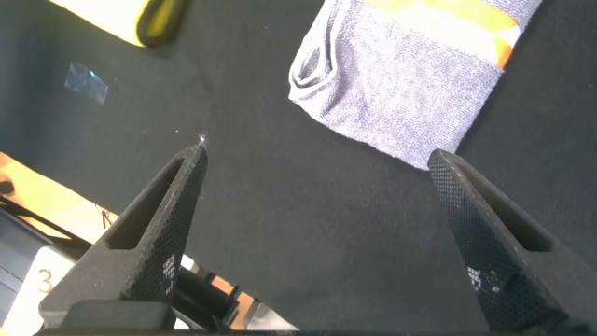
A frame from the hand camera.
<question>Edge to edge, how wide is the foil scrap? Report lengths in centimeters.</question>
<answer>3.1 cm</answer>
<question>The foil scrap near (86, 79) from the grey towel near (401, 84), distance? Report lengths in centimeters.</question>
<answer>37.1 cm</answer>
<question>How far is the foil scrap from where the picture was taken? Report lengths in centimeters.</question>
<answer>37.3 cm</answer>
